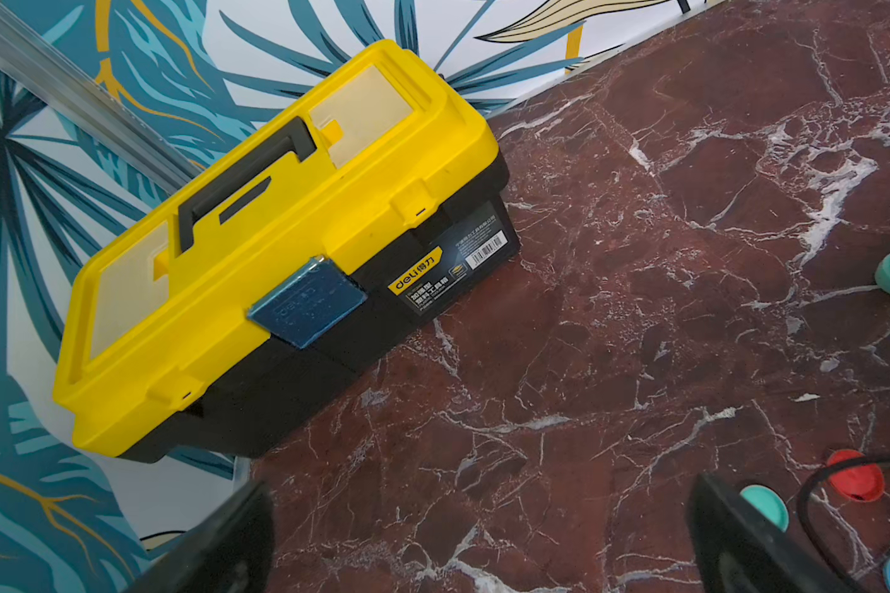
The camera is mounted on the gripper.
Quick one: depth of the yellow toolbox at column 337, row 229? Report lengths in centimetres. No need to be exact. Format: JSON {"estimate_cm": 30}
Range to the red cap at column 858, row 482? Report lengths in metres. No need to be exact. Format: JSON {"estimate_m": 0.25}
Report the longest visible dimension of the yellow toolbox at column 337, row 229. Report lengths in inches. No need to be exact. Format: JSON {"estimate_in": 14}
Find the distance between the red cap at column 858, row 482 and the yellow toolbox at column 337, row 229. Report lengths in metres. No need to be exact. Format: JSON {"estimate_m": 0.36}
